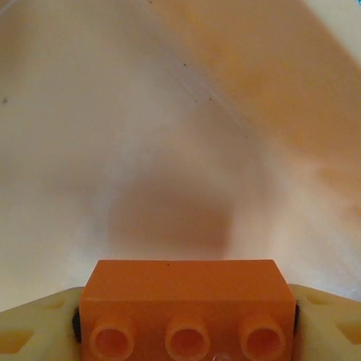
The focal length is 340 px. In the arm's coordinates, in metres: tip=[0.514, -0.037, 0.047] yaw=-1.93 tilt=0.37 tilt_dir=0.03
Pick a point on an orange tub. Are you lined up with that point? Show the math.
Orange tub: at (163, 97)
Going straight down, the gripper lands at: (186, 301)
Error right in the image ≈ -0.010 m
Error up in the image ≈ 0.059 m
Image right, in the arm's axes = (cos(yaw), sin(yaw)) = (cos(-1.93), sin(-1.93)) = (-0.352, -0.936)
Image up, in the arm's axes = (-sin(yaw), cos(yaw)) = (0.936, -0.352)
Move = error right × image right + error up × image up = -0.010 × (-0.352, -0.936) + 0.059 × (0.936, -0.352) = (0.059, -0.011) m
Goal = tip + move = (0.514, -0.037) + (0.059, -0.011) = (0.573, -0.048) m
Distance to move = √(0.059² + (-0.011)²) = 0.060 m
Lined up (within 0.02 m)? 0.060 ≥ 0.02, so no
